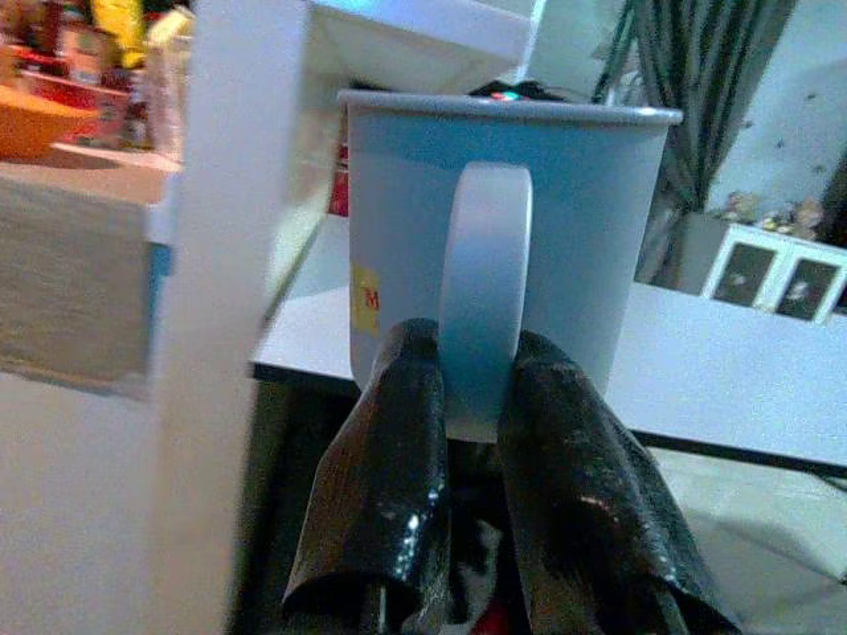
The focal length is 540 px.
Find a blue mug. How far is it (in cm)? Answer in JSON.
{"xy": [503, 252], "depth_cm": 8.2}
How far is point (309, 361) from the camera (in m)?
0.402
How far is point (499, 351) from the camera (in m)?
0.082
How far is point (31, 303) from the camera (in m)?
0.502
